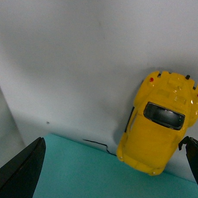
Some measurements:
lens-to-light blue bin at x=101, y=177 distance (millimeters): 173
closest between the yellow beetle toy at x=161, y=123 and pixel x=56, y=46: yellow beetle toy at x=161, y=123
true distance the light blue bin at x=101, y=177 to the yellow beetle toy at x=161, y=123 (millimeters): 97
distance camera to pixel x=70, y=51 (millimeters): 161
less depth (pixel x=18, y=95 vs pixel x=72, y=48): pixel x=72, y=48
